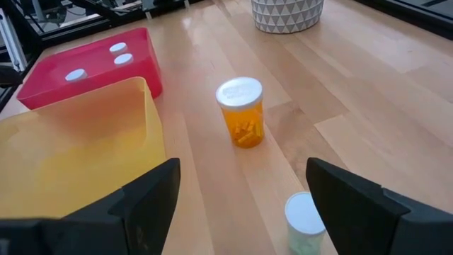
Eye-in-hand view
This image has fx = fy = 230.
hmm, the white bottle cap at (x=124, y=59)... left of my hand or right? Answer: left
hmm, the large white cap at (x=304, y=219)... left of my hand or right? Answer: right
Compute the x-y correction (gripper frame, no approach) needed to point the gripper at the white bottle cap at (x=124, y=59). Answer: left by 154 millimetres, up by 32 millimetres
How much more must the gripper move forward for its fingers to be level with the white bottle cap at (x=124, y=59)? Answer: about 241 millimetres
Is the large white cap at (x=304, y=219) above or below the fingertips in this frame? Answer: below
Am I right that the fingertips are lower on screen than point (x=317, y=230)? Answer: no
